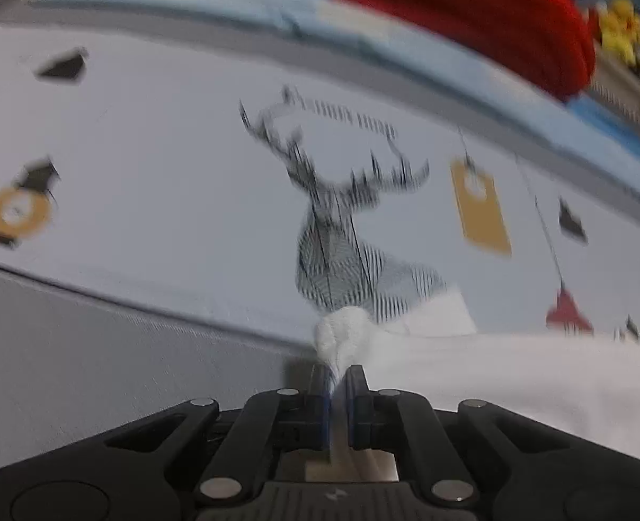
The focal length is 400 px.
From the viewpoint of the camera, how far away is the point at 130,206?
24.9 centimetres

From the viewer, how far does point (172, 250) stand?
241 mm

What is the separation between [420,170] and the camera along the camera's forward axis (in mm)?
372

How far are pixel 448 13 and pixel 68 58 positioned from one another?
0.604 meters

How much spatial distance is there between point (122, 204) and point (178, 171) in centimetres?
5.1

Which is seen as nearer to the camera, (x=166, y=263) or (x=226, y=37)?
(x=166, y=263)

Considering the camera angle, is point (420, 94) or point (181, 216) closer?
point (181, 216)

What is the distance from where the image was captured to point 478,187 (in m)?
0.393

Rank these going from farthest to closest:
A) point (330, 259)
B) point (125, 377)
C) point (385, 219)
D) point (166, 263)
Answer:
point (385, 219), point (330, 259), point (166, 263), point (125, 377)

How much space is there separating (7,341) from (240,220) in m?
0.177

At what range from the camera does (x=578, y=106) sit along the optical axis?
0.758 m

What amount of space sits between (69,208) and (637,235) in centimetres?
76.4

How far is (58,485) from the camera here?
5.1 cm

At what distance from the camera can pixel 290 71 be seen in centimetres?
40.5

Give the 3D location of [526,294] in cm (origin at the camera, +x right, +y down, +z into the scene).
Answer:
(18.9, 2.9, 32.5)

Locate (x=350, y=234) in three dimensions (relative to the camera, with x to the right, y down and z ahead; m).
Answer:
(0.023, -0.020, 0.295)

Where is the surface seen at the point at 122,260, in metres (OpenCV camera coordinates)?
(-0.124, -0.001, 0.226)

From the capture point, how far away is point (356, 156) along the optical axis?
350 mm

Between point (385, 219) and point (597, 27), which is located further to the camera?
point (597, 27)

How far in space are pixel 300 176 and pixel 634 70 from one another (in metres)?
1.559

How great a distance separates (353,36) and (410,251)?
0.344m

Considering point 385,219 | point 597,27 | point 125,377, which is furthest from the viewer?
point 597,27

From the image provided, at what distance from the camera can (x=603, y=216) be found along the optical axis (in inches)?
19.15
